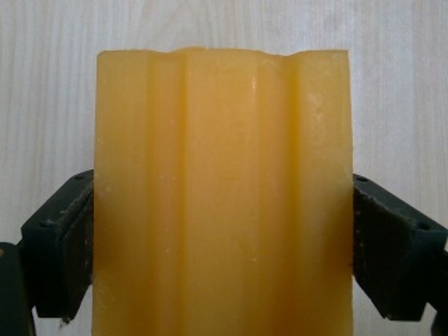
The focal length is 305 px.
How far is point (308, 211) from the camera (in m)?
0.076
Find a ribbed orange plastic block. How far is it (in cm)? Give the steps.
Pixel: (222, 195)
Edge pixels: (94, 191), (352, 191)
Size in the image = 352 - 94 = 258 px
Real size ~ 6.6 cm
Depth = focal length * real size / size in the image = 305 * 6.6 / 258 = 7.8 cm
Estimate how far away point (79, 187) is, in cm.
8.2
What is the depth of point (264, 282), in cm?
7.6
